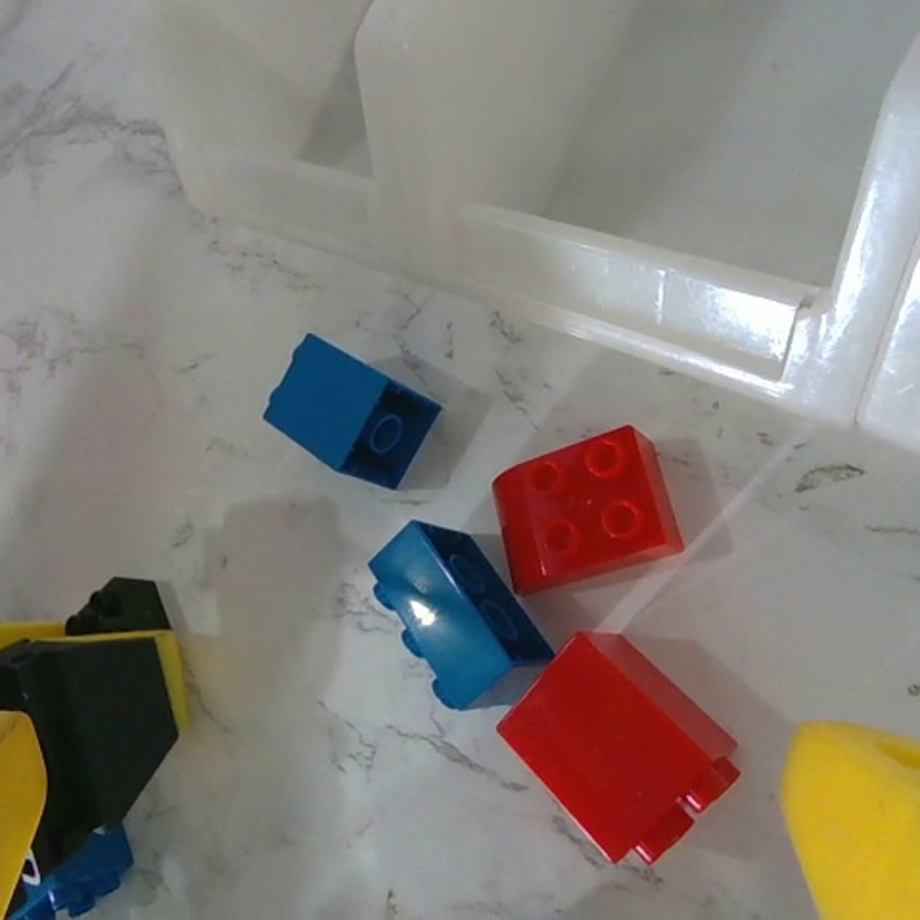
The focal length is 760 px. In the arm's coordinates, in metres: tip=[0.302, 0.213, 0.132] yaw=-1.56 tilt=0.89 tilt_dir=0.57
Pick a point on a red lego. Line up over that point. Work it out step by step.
Red lego: pixel (623, 748)
Where the gripper would land: (632, 728)
Offset right in the picture ≈ -0.002 m
Offset up in the picture ≈ -0.004 m
Picture right, in the arm's axes = (cos(yaw), sin(yaw)) = (cos(-1.56), sin(-1.56)) = (0.011, -1.000)
Picture up, in the arm's axes = (-sin(yaw), cos(yaw)) = (1.000, 0.011)
Move = offset right × picture right + offset up × picture up = -0.002 × (0.011, -1.000) + (-0.004) × (1.000, 0.011) = (-0.004, 0.002) m
Goal = tip + move = (0.302, 0.213) + (-0.004, 0.002) = (0.298, 0.215) m
Length of the move = √((-0.004)² + 0.002²) = 0.004 m
Lined up already (within 0.02 m)? 0.004 < 0.02, so yes
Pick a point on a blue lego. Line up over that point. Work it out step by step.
Blue lego: pixel (363, 422)
Where the gripper would land: (632, 728)
Offset right in the picture ≈ -0.072 m
Offset up in the picture ≈ 0.083 m
Picture right, in the arm's axes = (cos(yaw), sin(yaw)) = (cos(-1.56), sin(-1.56)) = (0.011, -1.000)
Picture up, in the arm's axes = (-sin(yaw), cos(yaw)) = (1.000, 0.011)
Move = offset right × picture right + offset up × picture up = -0.072 × (0.011, -1.000) + 0.083 × (1.000, 0.011) = (0.082, 0.073) m
Goal = tip + move = (0.302, 0.213) + (0.082, 0.073) = (0.384, 0.286) m
Length of the move = √(0.082² + 0.073²) = 0.110 m
Lined up already (within 0.02 m)? 0.110 ≥ 0.02, so no
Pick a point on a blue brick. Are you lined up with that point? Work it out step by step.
Blue brick: pixel (94, 871)
Where the gripper would land: (632, 728)
Offset right in the picture ≈ -0.201 m
Offset up in the picture ≈ -0.056 m
Picture right, in the arm's axes = (cos(yaw), sin(yaw)) = (cos(-1.56), sin(-1.56)) = (0.011, -1.000)
Picture up, in the arm's axes = (-sin(yaw), cos(yaw)) = (1.000, 0.011)
Move = offset right × picture right + offset up × picture up = -0.201 × (0.011, -1.000) + (-0.056) × (1.000, 0.011) = (-0.058, 0.200) m
Goal = tip + move = (0.302, 0.213) + (-0.058, 0.200) = (0.244, 0.413) m
Length of the move = √((-0.058)² + 0.200²) = 0.208 m
Lined up (within 0.02 m)? 0.208 ≥ 0.02, so no
